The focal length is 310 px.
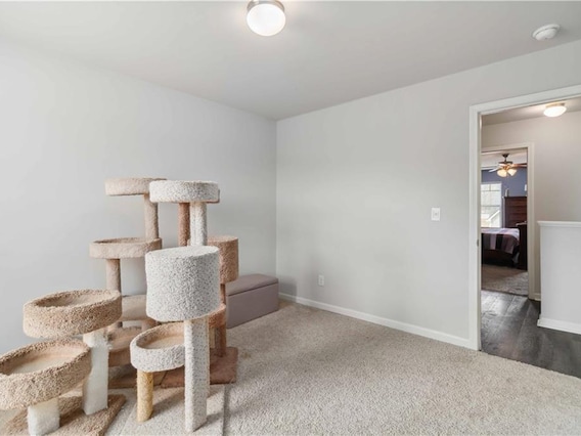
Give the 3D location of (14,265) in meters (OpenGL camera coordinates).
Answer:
(-1.77, -0.31, -1.97)

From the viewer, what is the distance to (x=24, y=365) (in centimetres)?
152

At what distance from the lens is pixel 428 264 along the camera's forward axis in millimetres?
2728

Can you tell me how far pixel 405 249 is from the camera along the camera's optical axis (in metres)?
2.86

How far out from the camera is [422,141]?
2725 mm

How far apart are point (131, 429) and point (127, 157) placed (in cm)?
190

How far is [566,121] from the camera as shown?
368 centimetres

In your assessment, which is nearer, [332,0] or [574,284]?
[332,0]

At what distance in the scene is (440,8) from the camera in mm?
1678

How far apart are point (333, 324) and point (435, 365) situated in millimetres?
970

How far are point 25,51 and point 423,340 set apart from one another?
3.61m

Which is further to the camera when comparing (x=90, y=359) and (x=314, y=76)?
(x=314, y=76)

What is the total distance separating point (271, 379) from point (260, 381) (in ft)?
0.25

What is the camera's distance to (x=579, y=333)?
9.35ft

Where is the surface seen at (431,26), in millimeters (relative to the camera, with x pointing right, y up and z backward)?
(815, 1113, -1836)

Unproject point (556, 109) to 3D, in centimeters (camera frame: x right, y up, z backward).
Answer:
(280, 115, -336)

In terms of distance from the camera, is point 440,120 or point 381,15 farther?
point 440,120

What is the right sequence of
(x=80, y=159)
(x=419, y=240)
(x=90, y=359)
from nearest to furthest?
(x=90, y=359) → (x=80, y=159) → (x=419, y=240)

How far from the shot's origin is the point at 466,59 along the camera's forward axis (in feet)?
7.48

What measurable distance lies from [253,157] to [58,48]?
75.9 inches

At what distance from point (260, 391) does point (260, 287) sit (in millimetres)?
1361

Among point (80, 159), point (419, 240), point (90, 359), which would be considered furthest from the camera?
point (419, 240)

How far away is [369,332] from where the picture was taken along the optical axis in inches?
111
